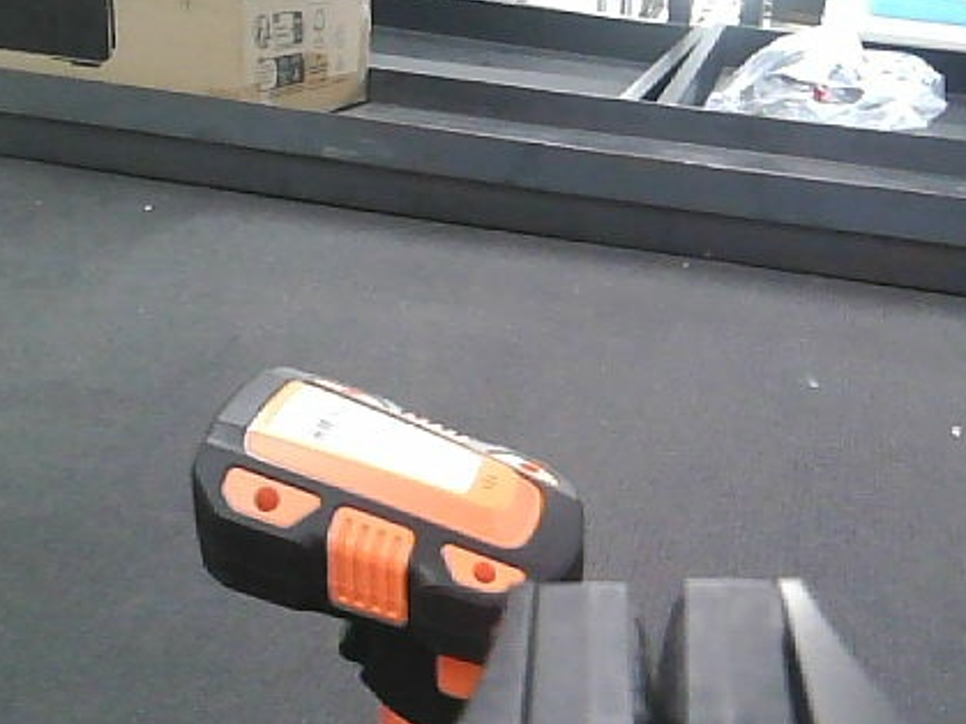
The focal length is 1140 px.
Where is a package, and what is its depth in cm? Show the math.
Location: (819, 74)
Opposite edges: (743, 66), (942, 89)
Apparent size = sqrt((942 - 743)^2 + (89 - 66)^2) = 200 px
Real size: about 28.1 cm
Distance from the camera = focal length * real size / apparent size = 1140 * 28.1 / 200 = 160.2 cm
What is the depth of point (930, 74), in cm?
162.2
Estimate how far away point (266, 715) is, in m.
0.46
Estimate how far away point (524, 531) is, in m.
0.31
